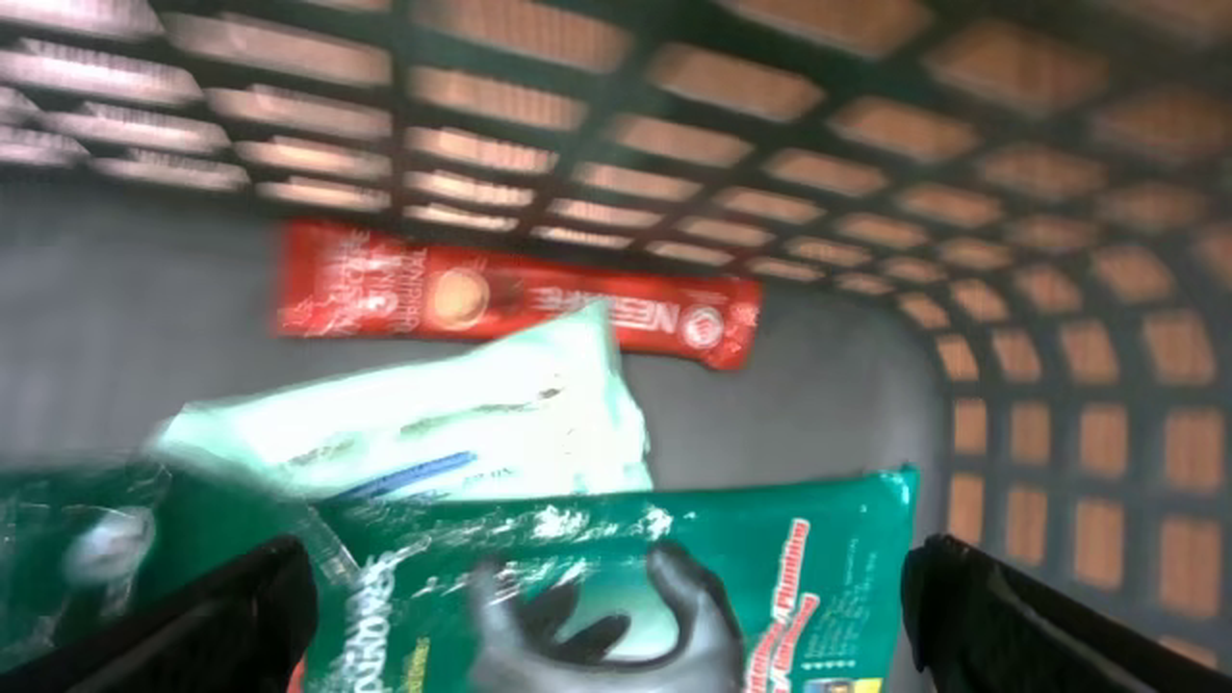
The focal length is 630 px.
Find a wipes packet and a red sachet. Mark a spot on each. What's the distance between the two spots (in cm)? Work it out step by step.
Wipes packet: at (507, 422), depth ≈ 20.0 cm
Red sachet: at (374, 285), depth ≈ 18.6 cm
Gap in the image plane ≈ 5.6 cm
Depth gap = 20.0 - 18.6 = 1.4 cm
Straight-line distance = √(gap in the image plane² + depth gap²) = √(5.6² + 1.4²) = 5.8 cm
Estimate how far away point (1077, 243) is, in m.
0.158
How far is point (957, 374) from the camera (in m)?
0.235
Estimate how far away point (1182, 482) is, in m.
0.174
